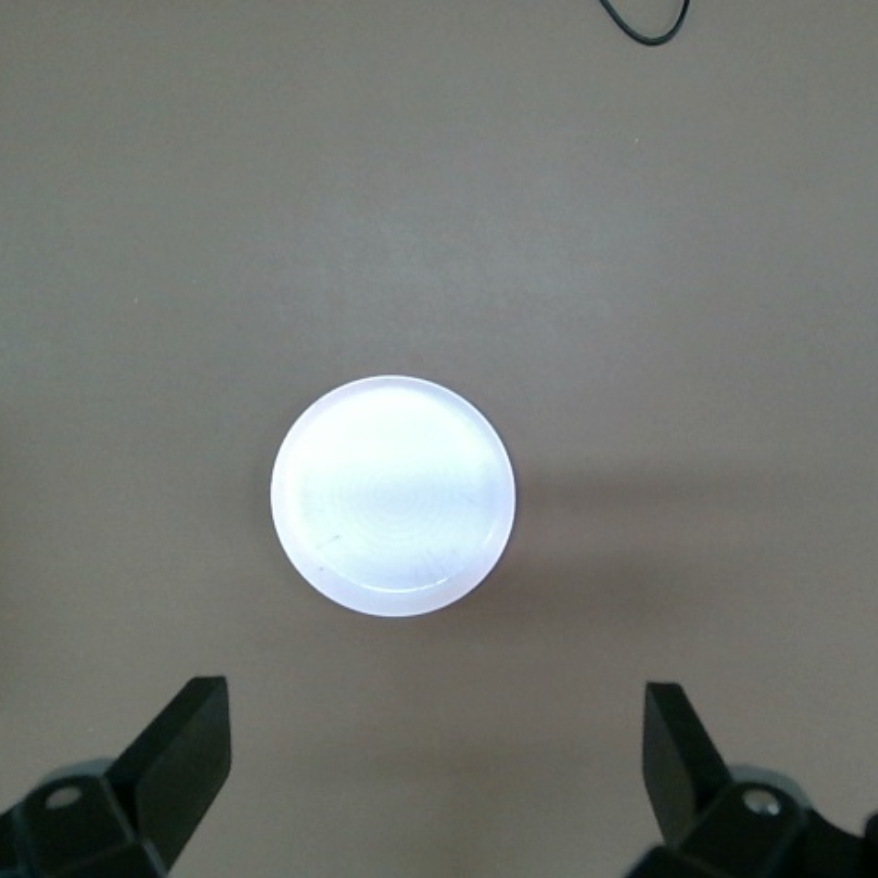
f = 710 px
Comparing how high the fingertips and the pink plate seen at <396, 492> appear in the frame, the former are lower.
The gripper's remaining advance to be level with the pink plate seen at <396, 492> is 38.5 cm.
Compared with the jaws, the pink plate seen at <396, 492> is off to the left.
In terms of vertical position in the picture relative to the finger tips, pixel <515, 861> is further down.
